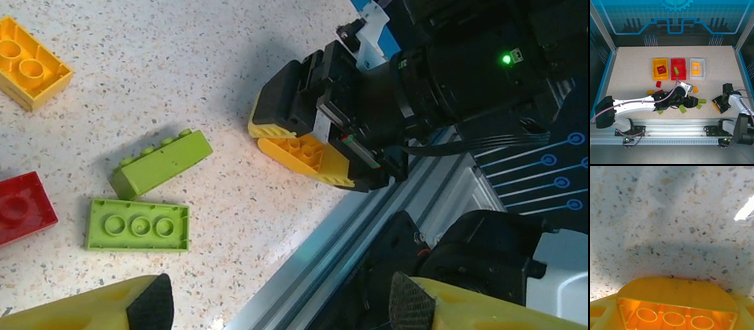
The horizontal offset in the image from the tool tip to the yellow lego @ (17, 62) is 6.3 inches left.
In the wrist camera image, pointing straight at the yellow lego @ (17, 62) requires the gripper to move up.
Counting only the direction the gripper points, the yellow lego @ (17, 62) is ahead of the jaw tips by 6.1 inches.
